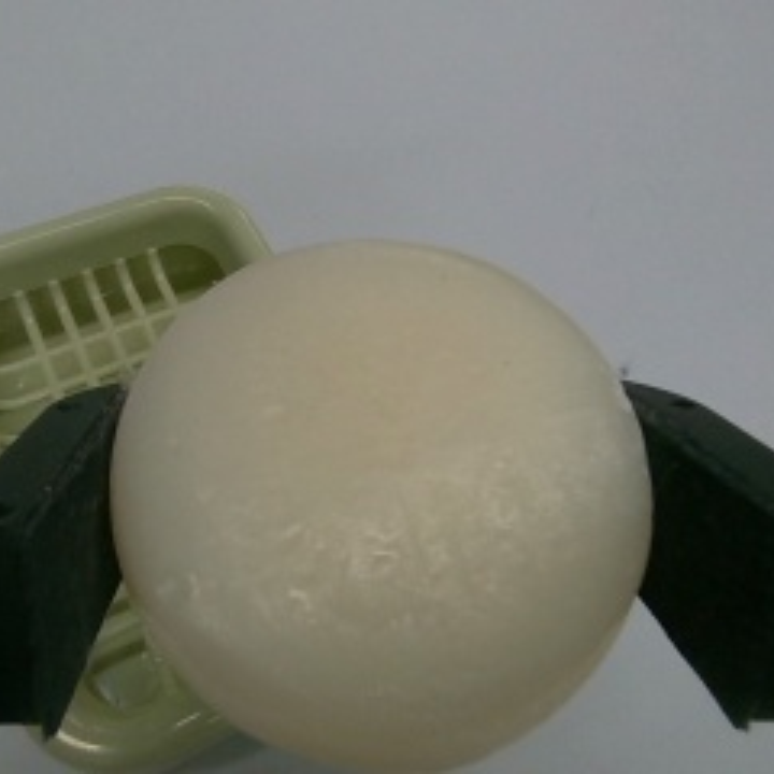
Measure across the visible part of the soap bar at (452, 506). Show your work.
Actual span ≈ 5.3 cm
Edges: (114, 506), (649, 506)
Span in pixels = 649 − 114 = 535 px
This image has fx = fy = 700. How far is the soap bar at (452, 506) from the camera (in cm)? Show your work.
Depth = focal length × actual span / span in pixels = 700 × 5.3 / 535 = 6.9 cm
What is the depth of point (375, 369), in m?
0.069
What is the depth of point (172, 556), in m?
0.063
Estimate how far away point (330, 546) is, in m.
0.062
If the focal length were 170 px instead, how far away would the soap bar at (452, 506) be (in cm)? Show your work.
Depth = focal length × actual span / span in pixels = 170 × 5.3 / 535 = 1.7 cm
